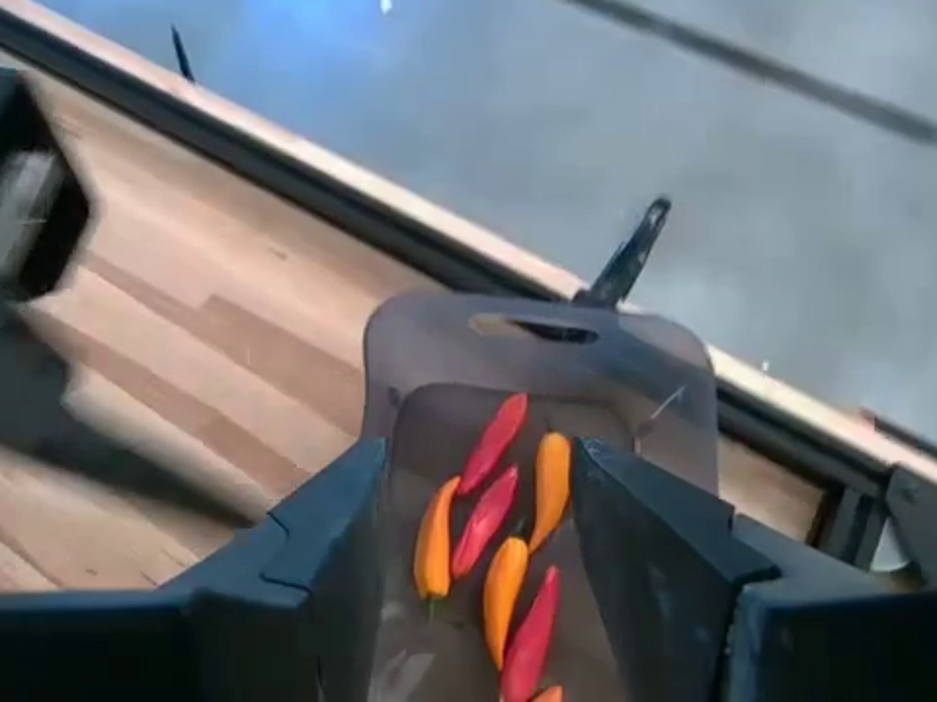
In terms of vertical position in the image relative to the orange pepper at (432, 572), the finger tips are further up.
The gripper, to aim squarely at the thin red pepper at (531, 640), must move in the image down.
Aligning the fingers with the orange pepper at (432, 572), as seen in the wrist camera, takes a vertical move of 134 millimetres down.
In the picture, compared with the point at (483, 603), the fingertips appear higher.
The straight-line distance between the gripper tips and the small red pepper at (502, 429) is 202 millimetres.
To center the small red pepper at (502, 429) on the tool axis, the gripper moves 22 millimetres to the right and 89 millimetres down.
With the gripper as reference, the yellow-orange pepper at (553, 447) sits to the right.
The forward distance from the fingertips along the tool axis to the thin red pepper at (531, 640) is 113 millimetres.
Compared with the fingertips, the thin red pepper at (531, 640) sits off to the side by 30 millimetres to the right.
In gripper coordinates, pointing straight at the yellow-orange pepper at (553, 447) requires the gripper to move down.
